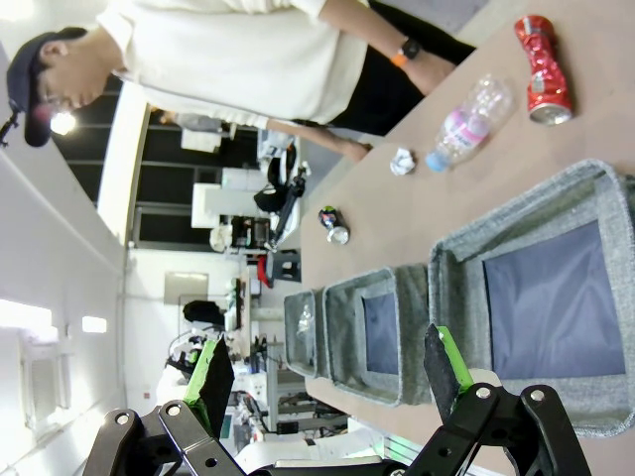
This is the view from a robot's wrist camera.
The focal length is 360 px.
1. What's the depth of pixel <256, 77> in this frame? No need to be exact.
63 centimetres
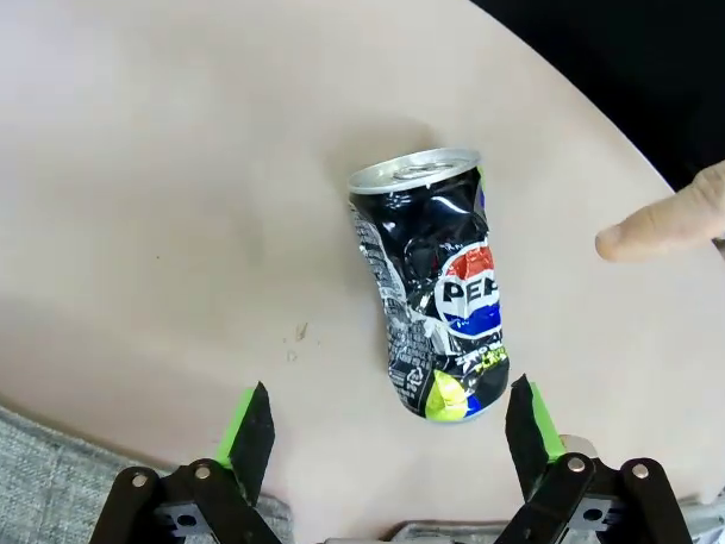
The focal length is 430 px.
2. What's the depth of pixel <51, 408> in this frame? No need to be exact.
17 centimetres
